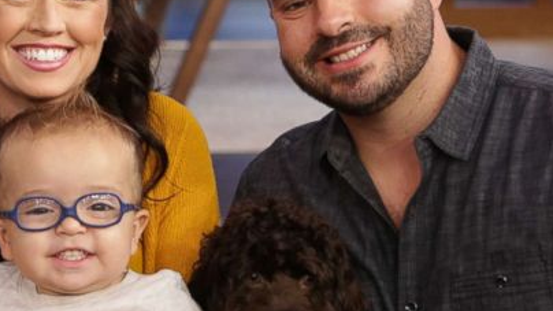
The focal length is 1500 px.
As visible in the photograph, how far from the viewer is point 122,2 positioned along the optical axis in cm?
226

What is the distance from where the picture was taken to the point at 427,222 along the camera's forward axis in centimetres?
205

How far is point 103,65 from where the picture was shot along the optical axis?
2281 mm

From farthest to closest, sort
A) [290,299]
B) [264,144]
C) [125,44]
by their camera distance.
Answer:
1. [264,144]
2. [125,44]
3. [290,299]

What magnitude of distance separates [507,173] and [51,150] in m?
0.60

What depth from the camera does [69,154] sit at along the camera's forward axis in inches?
76.3

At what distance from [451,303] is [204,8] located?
150 inches

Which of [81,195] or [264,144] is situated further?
[264,144]

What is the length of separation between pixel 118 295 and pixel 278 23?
17.4 inches

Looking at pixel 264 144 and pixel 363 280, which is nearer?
pixel 363 280

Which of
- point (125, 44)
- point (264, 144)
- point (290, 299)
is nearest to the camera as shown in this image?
point (290, 299)

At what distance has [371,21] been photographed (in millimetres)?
2045

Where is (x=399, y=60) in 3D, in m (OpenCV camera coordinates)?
(0.17, -0.13, 2.05)

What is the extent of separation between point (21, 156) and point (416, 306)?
569 mm

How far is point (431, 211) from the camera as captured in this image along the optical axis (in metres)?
2.05

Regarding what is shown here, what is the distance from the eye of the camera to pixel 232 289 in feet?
6.29

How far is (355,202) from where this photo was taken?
2.12 m

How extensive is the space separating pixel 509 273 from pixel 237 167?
2959 millimetres

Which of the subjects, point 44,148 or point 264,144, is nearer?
point 44,148

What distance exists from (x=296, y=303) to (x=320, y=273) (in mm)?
63

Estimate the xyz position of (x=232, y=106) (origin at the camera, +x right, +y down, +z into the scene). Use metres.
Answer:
(-0.19, -0.20, 6.25)

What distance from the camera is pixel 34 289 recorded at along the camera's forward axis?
2021 millimetres

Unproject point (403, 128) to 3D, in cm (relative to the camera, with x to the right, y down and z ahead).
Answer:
(18, -4, 212)
